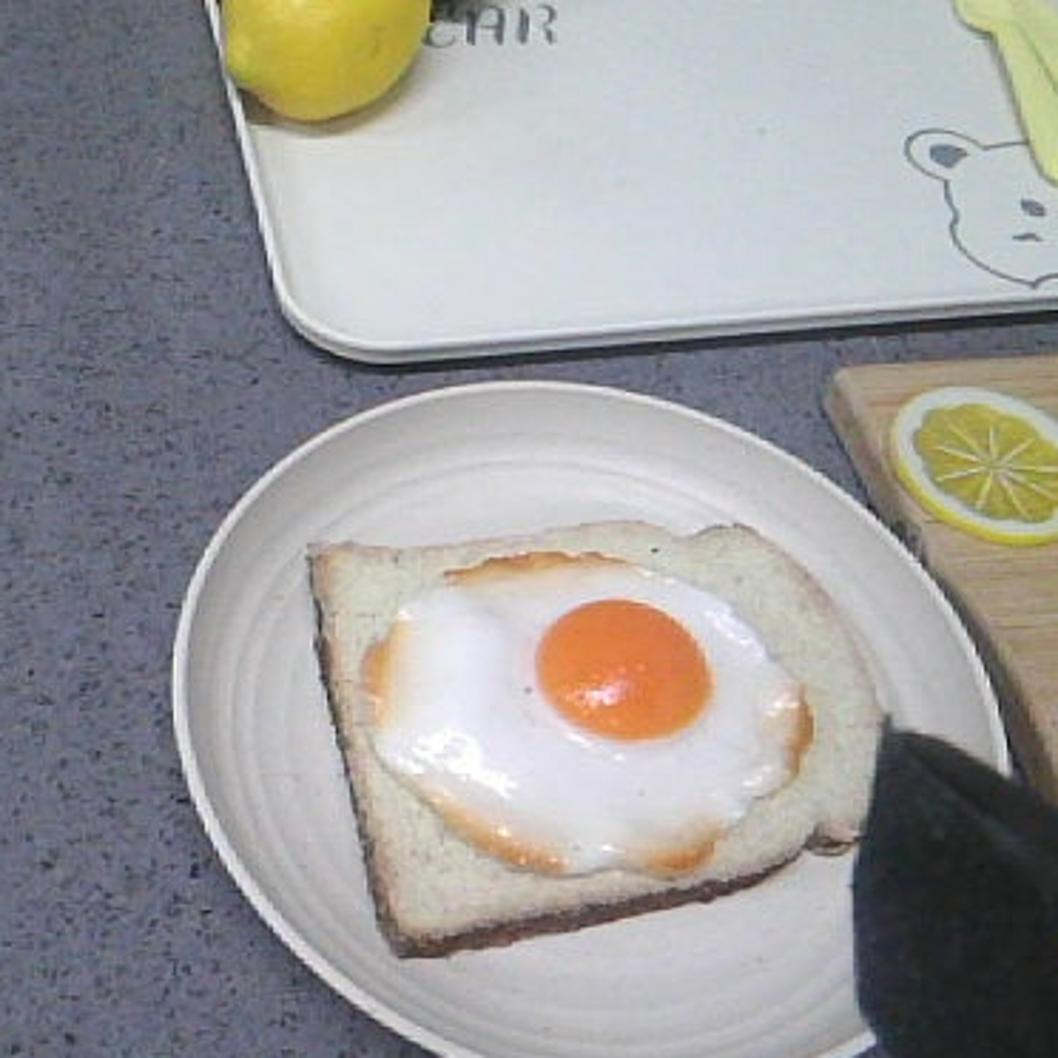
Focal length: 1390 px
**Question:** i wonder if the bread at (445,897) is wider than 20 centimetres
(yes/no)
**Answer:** No

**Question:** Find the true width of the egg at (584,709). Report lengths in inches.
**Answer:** 3.5 inches

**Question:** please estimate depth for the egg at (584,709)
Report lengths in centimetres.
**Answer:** 32.5 centimetres

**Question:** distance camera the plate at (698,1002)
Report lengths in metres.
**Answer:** 0.306 metres

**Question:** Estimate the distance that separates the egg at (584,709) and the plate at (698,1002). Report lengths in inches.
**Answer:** 2.7 inches

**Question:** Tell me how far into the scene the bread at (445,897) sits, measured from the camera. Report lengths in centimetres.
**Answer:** 30.0 centimetres

